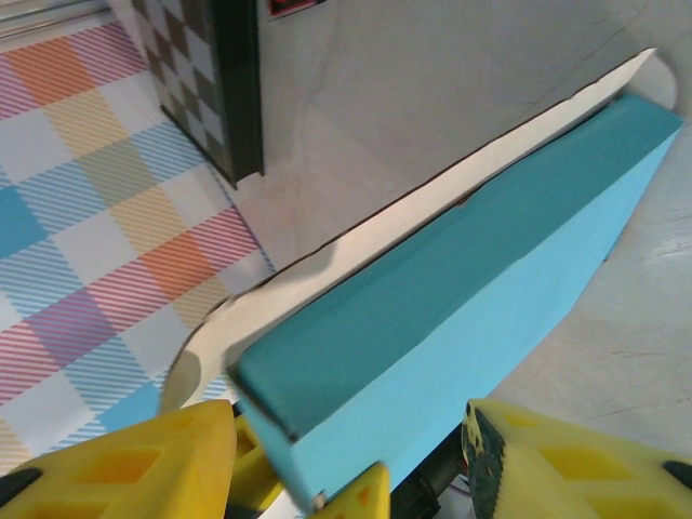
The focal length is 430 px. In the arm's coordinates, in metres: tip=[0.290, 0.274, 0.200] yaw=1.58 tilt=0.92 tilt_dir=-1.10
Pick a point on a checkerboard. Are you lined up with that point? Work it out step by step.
Checkerboard: pixel (211, 88)
Where the gripper would land if lowered vertically: (659, 151)
Error right in the picture ≈ -0.367 m
Error up in the picture ≈ -0.093 m (measured parallel to the ground, though from here the point appears above the landing spot)
Picture right, in the arm's axes = (cos(yaw), sin(yaw)) = (cos(1.58), sin(1.58)) = (-0.009, 1.000)
Picture up, in the arm's axes = (-sin(yaw), cos(yaw)) = (-1.000, -0.009)
Move = error right × picture right + error up × picture up = -0.367 × (-0.009, 1.000) + (-0.093) × (-1.000, -0.009) = (0.096, -0.366) m
Target = tip + move = (0.290, 0.274) + (0.096, -0.366) = (0.386, -0.092) m
Distance to move = √(0.096² + (-0.366)²) = 0.378 m
Lined up (within 0.02 m)? 0.378 ≥ 0.02, so no
